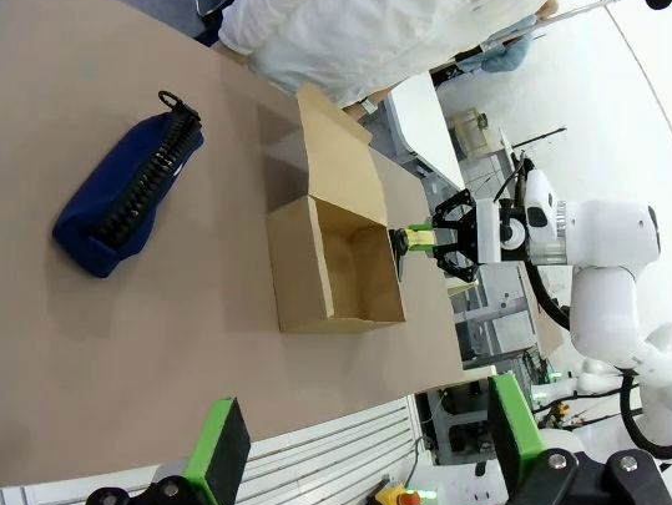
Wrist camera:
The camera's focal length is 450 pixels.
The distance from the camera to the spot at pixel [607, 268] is 53 cm.
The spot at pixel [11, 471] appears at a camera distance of 28 cm.
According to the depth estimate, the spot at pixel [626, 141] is 368 cm from the camera.
